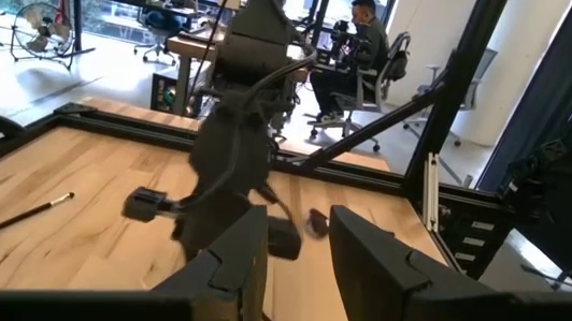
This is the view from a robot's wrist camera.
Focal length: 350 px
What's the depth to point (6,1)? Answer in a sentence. Point (6,1) sits 392.3cm from the camera.
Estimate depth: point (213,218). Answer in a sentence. Along the camera's viewing axis, point (213,218) is 30.0cm out.
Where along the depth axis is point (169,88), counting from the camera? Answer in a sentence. By my estimate, point (169,88) is 239.6cm from the camera.
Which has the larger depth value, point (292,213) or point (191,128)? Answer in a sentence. Seen from the camera, of point (292,213) and point (191,128) the further one is point (191,128).
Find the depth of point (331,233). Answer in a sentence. Looking through the camera, point (331,233) is about 10.3cm away.
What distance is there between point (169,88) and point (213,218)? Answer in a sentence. The segment joining point (169,88) and point (213,218) has a length of 229.4cm.
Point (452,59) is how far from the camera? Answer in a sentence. The estimated depth of point (452,59) from the camera is 63.5cm.
